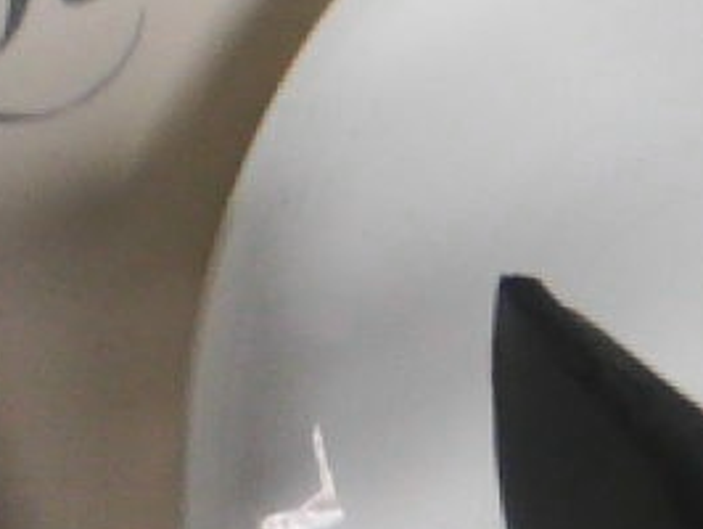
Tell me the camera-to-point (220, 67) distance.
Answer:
16.7 cm
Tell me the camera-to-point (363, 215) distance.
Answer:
17.5 cm
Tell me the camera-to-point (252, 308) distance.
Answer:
16.5 cm
